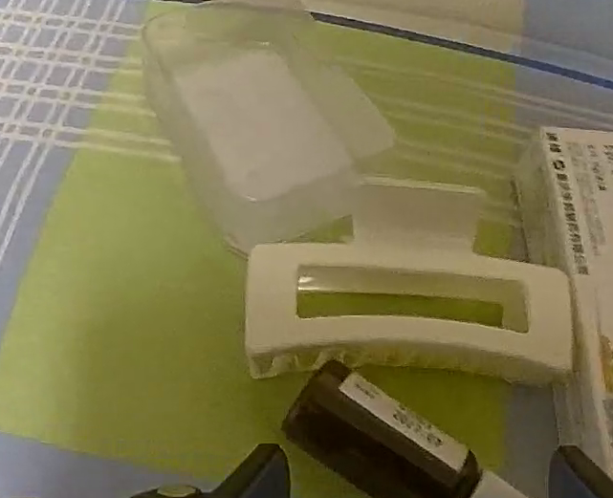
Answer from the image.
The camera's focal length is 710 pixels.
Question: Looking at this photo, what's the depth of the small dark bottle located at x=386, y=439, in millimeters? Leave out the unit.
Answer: 162

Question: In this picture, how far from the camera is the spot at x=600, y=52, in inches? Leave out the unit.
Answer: 10.5

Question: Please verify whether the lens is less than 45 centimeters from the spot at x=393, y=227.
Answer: yes

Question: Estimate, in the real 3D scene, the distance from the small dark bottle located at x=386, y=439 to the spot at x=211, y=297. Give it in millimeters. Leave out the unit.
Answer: 70

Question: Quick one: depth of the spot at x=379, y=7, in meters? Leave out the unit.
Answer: 0.268

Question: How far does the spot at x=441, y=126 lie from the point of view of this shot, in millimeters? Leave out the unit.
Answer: 241

